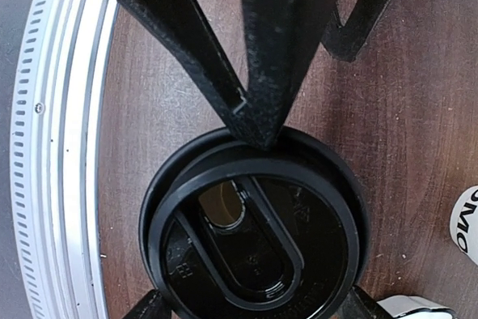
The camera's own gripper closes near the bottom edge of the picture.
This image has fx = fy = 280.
**Question:** What depth would a depth sensor at the camera report for the cup near 477,220?
(A) 15.6 centimetres
(B) 28.1 centimetres
(C) 50.6 centimetres
(D) 8.7 centimetres
**Answer:** (A)

**Question:** How far left or right of the fingertips is the cup near 477,220?
(A) 17.1 centimetres to the left
(B) 17.1 centimetres to the right
**Answer:** (B)

